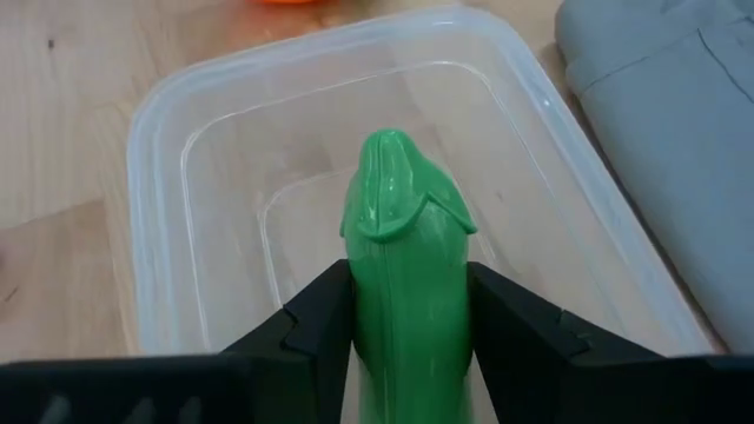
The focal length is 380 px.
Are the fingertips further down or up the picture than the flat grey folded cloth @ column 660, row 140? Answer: Down
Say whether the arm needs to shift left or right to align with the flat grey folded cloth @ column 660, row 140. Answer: right
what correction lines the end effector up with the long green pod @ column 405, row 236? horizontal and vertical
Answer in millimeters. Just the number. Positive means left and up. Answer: (+4, +21)
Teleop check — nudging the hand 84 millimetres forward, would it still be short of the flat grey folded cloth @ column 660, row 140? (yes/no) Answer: No
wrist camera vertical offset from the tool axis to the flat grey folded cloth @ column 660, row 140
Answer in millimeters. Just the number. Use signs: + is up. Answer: +33
